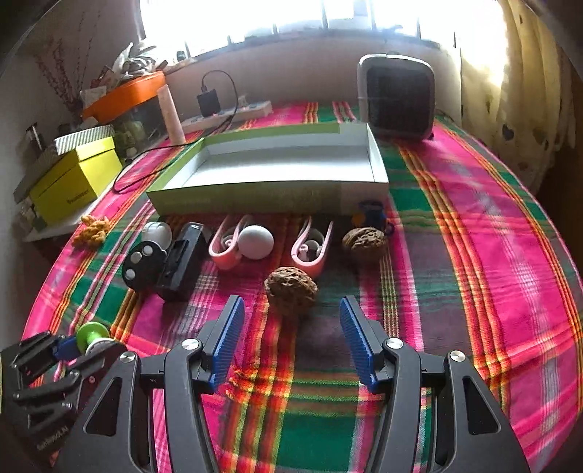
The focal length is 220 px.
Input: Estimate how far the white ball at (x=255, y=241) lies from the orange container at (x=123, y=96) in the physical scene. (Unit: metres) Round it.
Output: From the orange container at (x=123, y=96) to the white ball at (x=255, y=241) it is 0.59 m.
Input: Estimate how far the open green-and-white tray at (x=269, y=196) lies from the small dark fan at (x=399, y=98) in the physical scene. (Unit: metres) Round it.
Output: From the small dark fan at (x=399, y=98) to the open green-and-white tray at (x=269, y=196) it is 0.24 m.
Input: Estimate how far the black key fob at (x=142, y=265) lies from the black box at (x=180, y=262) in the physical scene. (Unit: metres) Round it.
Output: From the black box at (x=180, y=262) to the black key fob at (x=142, y=265) it is 0.04 m.
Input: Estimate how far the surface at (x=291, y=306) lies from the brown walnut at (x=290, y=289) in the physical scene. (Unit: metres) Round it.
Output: From the brown walnut at (x=290, y=289) to the surface at (x=291, y=306) it is 0.01 m.
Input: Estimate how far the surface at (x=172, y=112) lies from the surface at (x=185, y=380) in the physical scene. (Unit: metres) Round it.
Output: From the surface at (x=185, y=380) to the surface at (x=172, y=112) it is 0.49 m.
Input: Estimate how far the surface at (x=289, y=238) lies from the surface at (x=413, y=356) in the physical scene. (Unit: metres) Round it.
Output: From the surface at (x=413, y=356) to the surface at (x=289, y=238) it is 0.13 m.
